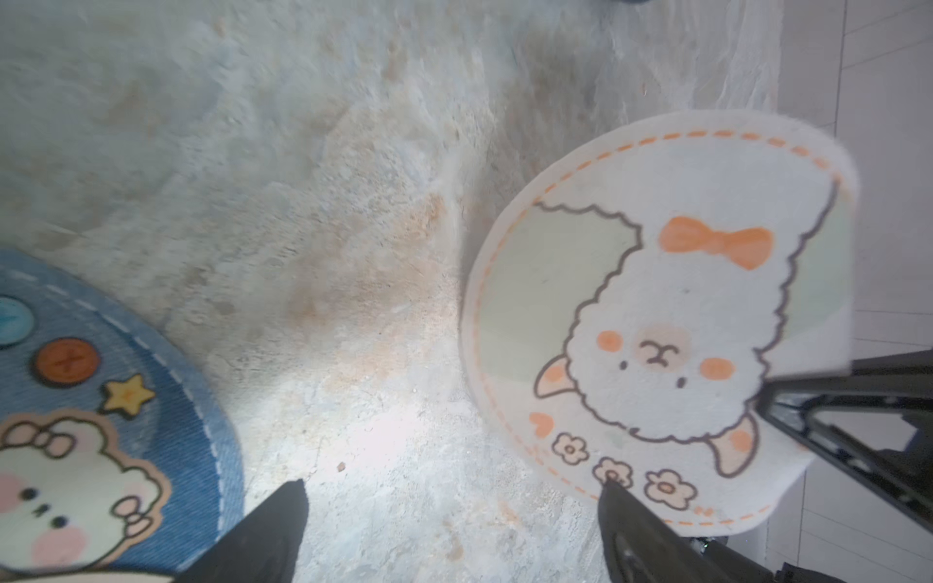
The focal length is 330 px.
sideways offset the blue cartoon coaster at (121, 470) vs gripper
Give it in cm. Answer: 11.0cm left or so.
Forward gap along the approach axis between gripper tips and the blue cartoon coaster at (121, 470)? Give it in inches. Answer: I'd say 0.4in.
